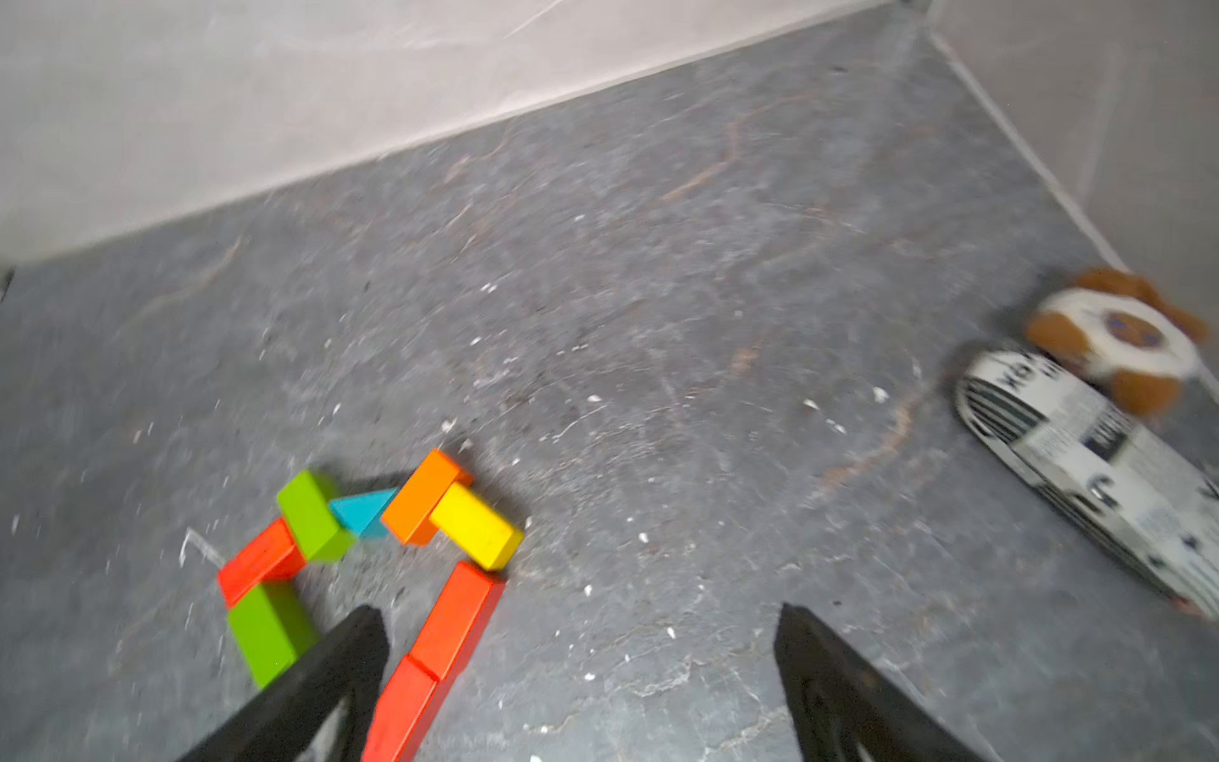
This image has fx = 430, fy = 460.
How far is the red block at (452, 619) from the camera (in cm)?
27.4
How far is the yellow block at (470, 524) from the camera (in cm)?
30.6
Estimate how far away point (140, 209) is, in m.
0.525
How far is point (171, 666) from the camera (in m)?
0.329
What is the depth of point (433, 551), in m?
0.326
